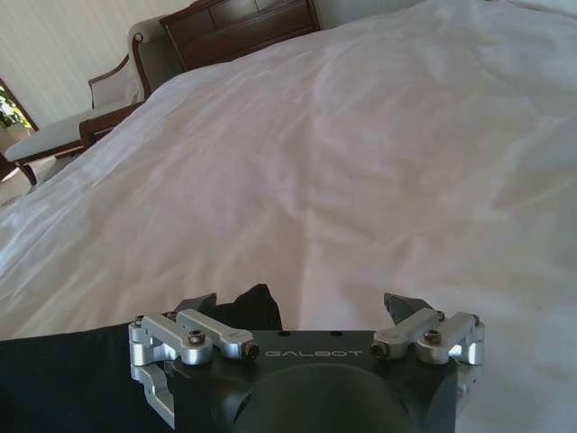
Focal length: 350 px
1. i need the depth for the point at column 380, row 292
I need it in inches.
9.5 in
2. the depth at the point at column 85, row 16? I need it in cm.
315.7 cm
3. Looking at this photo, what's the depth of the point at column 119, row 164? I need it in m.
0.661 m
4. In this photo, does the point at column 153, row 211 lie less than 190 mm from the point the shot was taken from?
No
